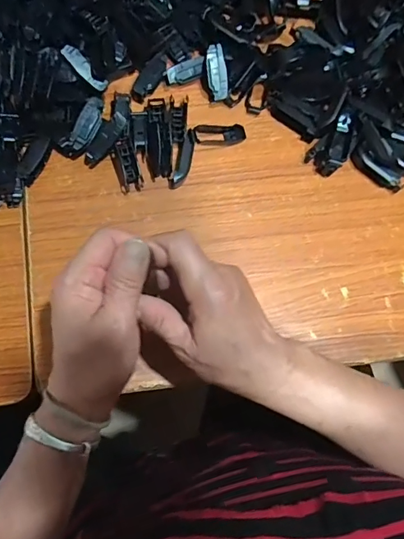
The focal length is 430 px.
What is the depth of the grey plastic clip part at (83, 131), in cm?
39.6
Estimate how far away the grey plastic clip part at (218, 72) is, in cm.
41.1
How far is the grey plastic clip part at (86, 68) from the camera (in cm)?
39.3
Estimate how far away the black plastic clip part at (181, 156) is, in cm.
40.7
